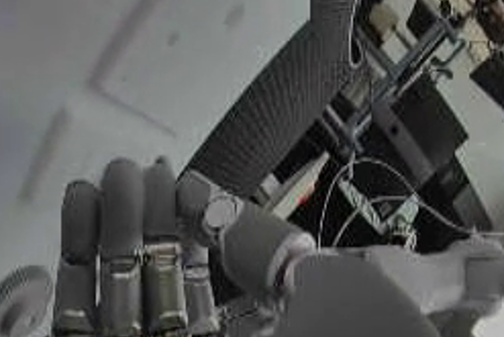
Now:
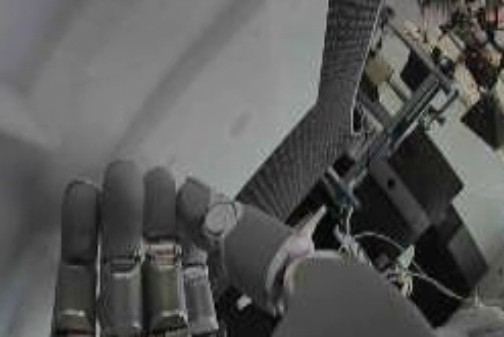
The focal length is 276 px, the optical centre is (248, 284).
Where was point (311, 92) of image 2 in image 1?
[303, 6]
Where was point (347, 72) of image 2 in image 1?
[340, 1]
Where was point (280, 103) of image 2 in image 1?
[273, 8]
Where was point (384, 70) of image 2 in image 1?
[390, 17]
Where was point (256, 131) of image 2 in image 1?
[250, 33]
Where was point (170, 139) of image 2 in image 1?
[174, 19]
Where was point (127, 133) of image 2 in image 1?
[139, 5]
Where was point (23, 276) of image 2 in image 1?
[43, 127]
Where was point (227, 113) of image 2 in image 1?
[223, 6]
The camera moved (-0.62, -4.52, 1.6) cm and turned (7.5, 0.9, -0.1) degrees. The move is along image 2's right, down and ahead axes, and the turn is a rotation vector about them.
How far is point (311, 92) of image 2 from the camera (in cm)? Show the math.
Match in image 1: (303, 6)
Lens distortion: too large to triangulate
Depth: about 20.4 cm
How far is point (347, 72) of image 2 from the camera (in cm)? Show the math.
Match in image 1: (340, 1)
Lens distortion: too large to triangulate
Depth: about 24.9 cm
